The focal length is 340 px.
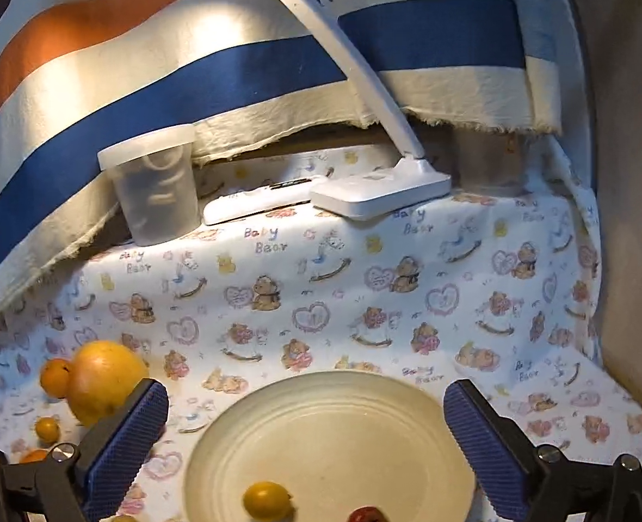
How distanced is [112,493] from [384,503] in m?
0.181

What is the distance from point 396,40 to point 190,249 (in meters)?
0.262

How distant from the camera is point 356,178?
1.064ft

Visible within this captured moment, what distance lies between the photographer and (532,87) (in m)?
0.201

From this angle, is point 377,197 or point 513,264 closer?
point 377,197

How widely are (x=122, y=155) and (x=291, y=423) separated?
0.281 meters

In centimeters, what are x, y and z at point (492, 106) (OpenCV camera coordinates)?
(14.0, -12.7, 22.6)

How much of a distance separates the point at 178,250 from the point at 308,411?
7.37 inches

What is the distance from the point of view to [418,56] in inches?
9.24

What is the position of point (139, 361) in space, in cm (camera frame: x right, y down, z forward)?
(-16.7, 9.0, 26.4)

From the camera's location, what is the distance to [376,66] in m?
0.262

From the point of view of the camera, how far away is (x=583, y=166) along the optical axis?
0.278 metres

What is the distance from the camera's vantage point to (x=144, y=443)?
0.254ft

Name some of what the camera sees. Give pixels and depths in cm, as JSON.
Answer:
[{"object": "small yellow fruit", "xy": [267, 501], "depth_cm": 16.2}, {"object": "desk lamp", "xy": [377, 190], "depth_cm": 28.1}, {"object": "plate", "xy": [252, 424], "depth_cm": 24.8}]

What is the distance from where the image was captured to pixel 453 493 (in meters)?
0.158

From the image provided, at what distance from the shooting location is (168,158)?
0.281 metres

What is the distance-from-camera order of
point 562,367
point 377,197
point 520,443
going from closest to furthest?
point 520,443 < point 377,197 < point 562,367

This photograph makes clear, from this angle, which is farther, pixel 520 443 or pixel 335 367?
pixel 335 367
